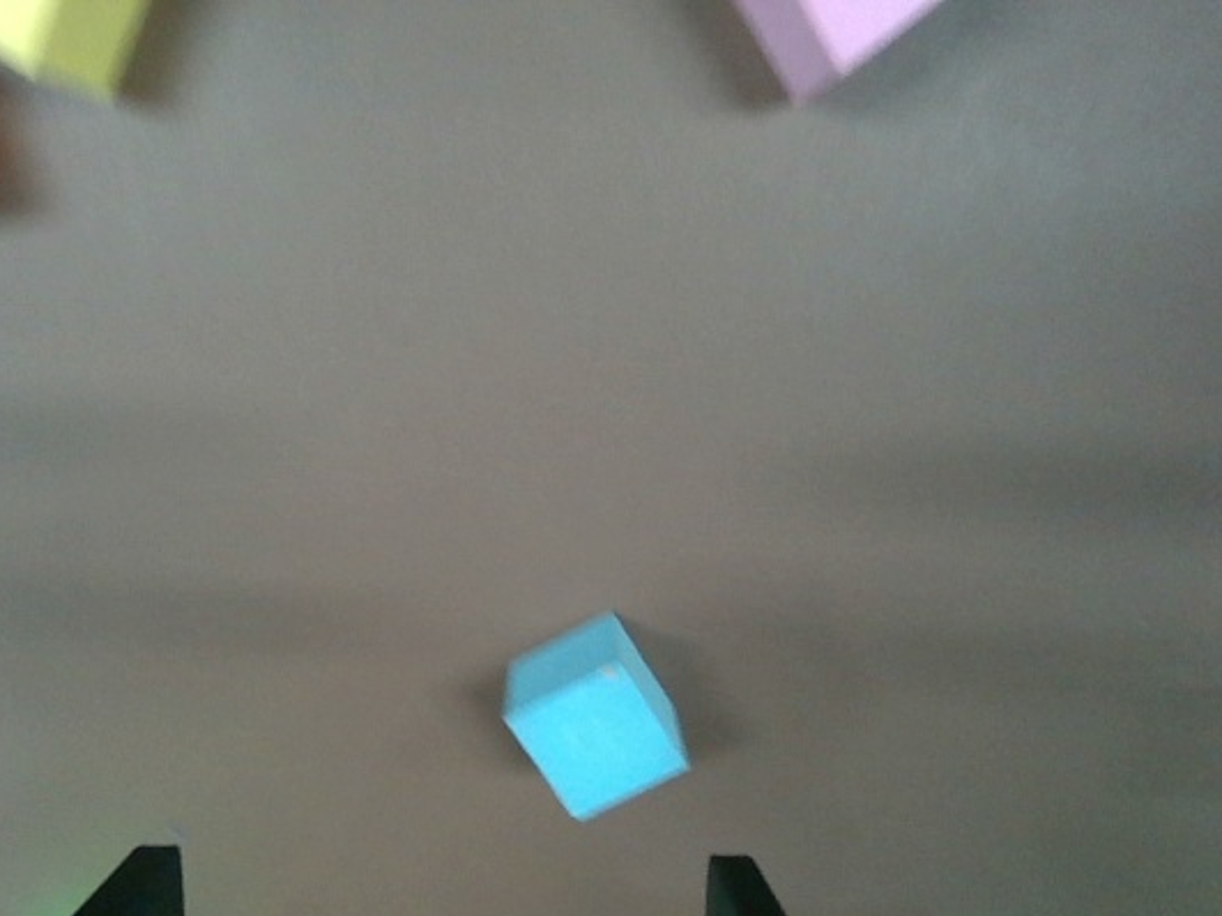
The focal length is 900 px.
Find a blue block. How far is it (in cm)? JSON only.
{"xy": [590, 712], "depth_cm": 39.6}
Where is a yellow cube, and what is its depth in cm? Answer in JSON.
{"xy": [72, 44], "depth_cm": 34.0}
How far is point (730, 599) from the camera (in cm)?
43.8
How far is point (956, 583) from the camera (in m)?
0.429
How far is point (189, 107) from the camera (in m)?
0.383
